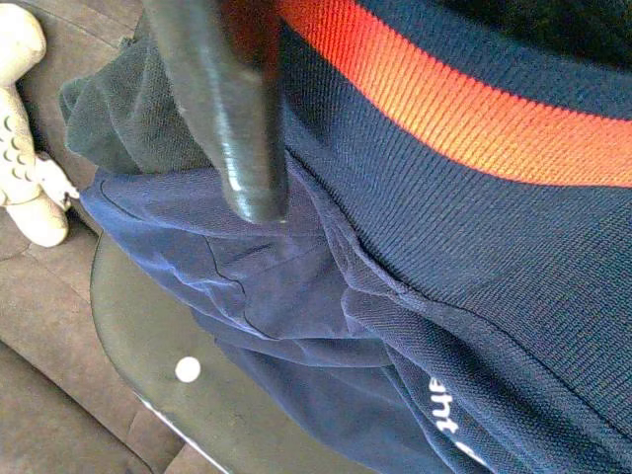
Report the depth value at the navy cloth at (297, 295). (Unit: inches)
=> 6.3 in.
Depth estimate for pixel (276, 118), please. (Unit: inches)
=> 2.5 in.
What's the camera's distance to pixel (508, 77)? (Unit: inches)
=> 2.3 in.
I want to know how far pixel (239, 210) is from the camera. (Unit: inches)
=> 3.1 in.
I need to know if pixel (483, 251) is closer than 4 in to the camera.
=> Yes.
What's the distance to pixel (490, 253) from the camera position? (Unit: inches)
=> 3.3 in.
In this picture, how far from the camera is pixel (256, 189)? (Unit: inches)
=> 2.9 in.
